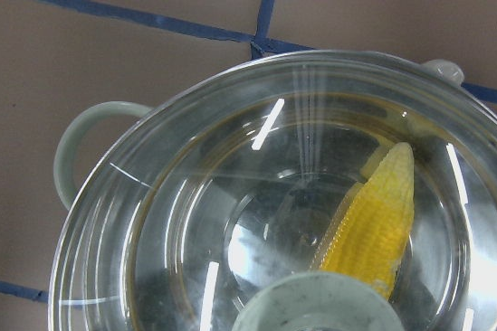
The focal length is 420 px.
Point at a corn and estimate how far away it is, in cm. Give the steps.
Position in the image: (363, 243)
Edges: (344, 199), (410, 226)
Span in the image = sqrt((410 - 344)**2 + (226 - 199)**2) = 71 px
Physical span ~ 4.2 cm
Depth = focal length * physical span / span in the image = 420 * 4.2 / 71 = 24.8 cm
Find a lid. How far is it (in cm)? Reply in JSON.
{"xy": [210, 203], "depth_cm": 23.7}
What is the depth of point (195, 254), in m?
0.241
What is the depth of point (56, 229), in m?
0.342
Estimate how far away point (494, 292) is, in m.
0.229
